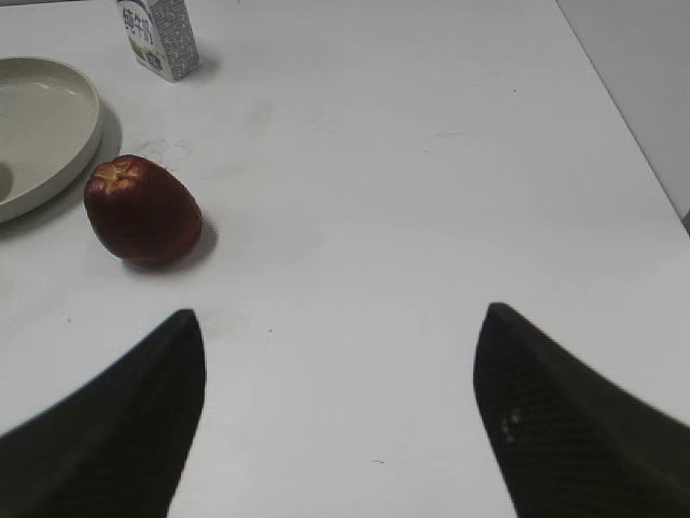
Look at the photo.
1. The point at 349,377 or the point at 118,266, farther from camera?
the point at 118,266
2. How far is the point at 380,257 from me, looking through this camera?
around 39.7 cm
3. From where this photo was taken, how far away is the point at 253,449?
around 32.7 cm
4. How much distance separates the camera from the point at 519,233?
around 39.5 cm
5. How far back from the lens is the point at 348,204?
around 43.0 cm
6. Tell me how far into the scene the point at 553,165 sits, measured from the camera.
around 43.2 cm
